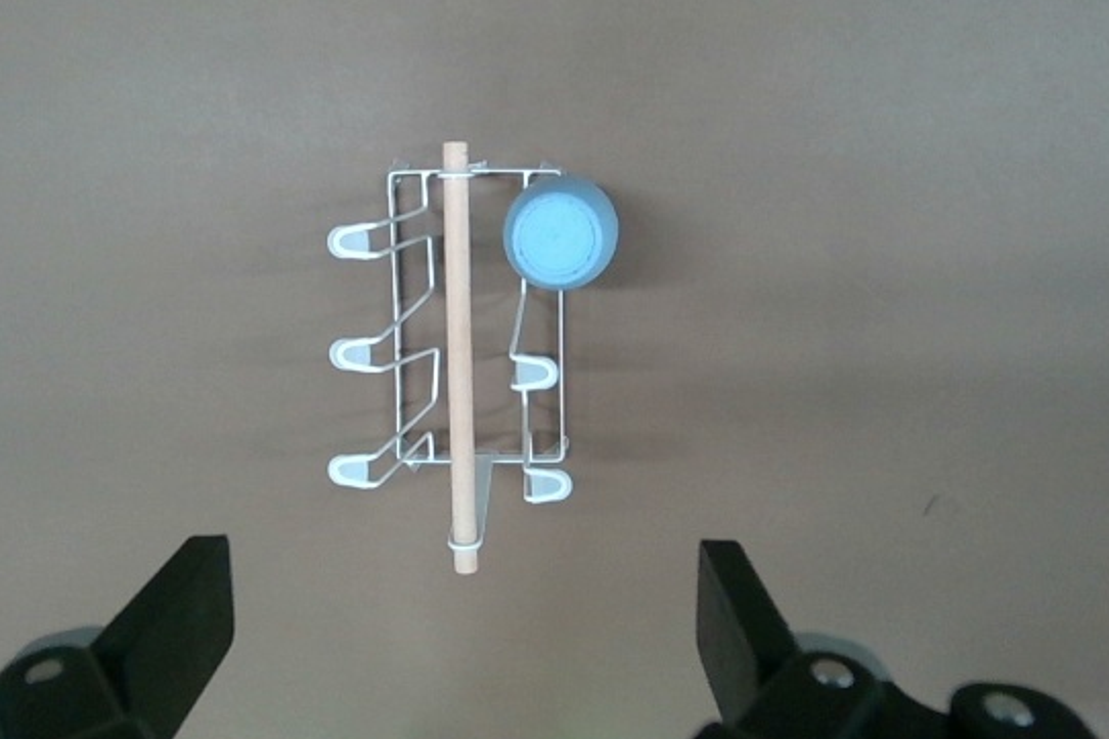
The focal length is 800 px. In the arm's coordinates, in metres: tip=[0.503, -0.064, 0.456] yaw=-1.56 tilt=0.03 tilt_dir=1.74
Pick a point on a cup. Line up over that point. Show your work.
Cup: pixel (561, 234)
Spot straight below the gripper: (519, 313)
Error right in the image ~ 0.030 m
Error up in the image ~ 0.064 m
Image right, in the arm's axes = (cos(yaw), sin(yaw)) = (cos(-1.56), sin(-1.56)) = (0.011, -1.000)
Image up, in the arm's axes = (-sin(yaw), cos(yaw)) = (1.000, 0.011)
Move = error right * image right + error up * image up = 0.030 * (0.011, -1.000) + 0.064 * (1.000, 0.011) = (0.064, -0.029) m
Target = tip + move = (0.503, -0.064) + (0.064, -0.029) = (0.567, -0.093) m
Distance to move = sqrt(0.064**2 + (-0.029)**2) = 0.070 m
Lined up already (within 0.02 m)? 0.070 >= 0.02, so no
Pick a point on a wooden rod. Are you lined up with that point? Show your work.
Wooden rod: pixel (457, 359)
Spot straight below the gripper: (519, 313)
Error right in the image ~ -0.031 m
Error up in the image ~ -0.005 m
Image right, in the arm's axes = (cos(yaw), sin(yaw)) = (cos(-1.56), sin(-1.56)) = (0.011, -1.000)
Image up, in the arm's axes = (-sin(yaw), cos(yaw)) = (1.000, 0.011)
Move = error right * image right + error up * image up = -0.031 * (0.011, -1.000) + (-0.005) * (1.000, 0.011) = (-0.005, 0.031) m
Target = tip + move = (0.503, -0.064) + (-0.005, 0.031) = (0.498, -0.033) m
Distance to move = sqrt((-0.005)**2 + 0.031**2) = 0.031 m
Lined up (within 0.02 m)? 0.031 >= 0.02, so no
